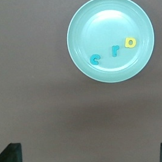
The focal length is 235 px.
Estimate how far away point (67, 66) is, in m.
0.563
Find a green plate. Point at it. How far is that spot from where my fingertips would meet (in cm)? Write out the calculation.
Where the fingertips would meet: at (91, 147), depth: about 16.4 cm
Green plate: at (104, 20), depth: about 54.4 cm
Forward = object depth - fingertip depth = 54.4 - 16.4 = 38.0 cm
Right of the fingertips: about 0.7 cm
Down from the fingertips: about -15.2 cm
Straight-line distance = sqrt(forward^2 + right^2 + down^2) = sqrt(38.0^2 + 0.7^2 + (-15.2)^2) = 40.9 cm
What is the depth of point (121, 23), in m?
0.545
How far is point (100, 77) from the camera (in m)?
0.545
